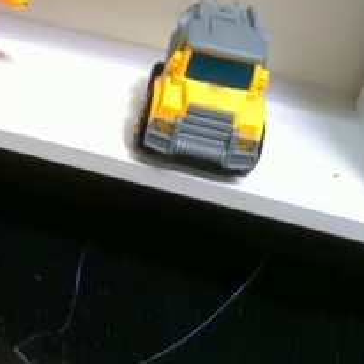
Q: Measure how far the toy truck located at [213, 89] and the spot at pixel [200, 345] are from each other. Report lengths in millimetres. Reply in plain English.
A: About 144 mm.
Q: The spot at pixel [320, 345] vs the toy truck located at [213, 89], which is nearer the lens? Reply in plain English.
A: It looks like the toy truck located at [213, 89] is nearer.
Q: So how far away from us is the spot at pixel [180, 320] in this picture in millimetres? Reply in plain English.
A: About 342 mm from the camera.
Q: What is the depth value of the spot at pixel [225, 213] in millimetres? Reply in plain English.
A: Looks like 459 mm.
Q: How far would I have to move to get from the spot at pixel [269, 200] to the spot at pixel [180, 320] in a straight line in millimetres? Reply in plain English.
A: roughly 91 mm
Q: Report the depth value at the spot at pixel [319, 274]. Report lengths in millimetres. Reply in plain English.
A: Looks like 421 mm.
